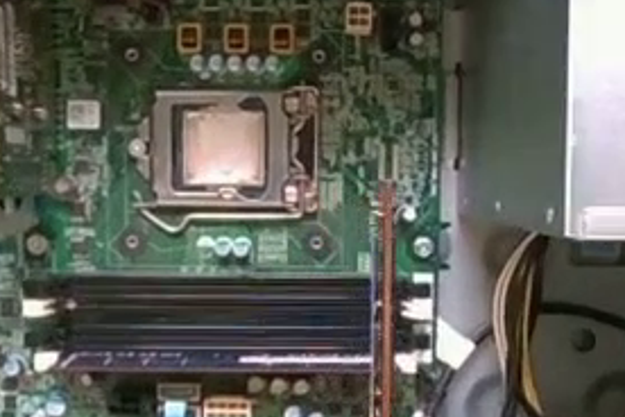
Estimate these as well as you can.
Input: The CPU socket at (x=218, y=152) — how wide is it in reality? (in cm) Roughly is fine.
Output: 5 cm.
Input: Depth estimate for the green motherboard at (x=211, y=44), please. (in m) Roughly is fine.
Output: 0.36 m.
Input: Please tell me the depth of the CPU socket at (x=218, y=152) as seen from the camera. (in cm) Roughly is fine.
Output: 36 cm.
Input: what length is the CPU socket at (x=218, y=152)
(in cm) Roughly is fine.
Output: 7 cm.
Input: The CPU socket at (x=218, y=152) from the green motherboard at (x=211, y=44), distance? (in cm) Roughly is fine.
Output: 4 cm.
